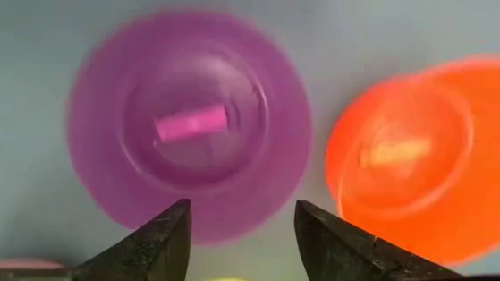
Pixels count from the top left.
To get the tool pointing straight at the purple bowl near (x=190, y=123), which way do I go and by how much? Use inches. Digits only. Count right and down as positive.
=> [-1.0, -0.6]
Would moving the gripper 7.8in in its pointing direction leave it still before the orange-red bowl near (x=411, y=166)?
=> nope
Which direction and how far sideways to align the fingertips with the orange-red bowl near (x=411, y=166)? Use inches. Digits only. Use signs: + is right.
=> 5.0
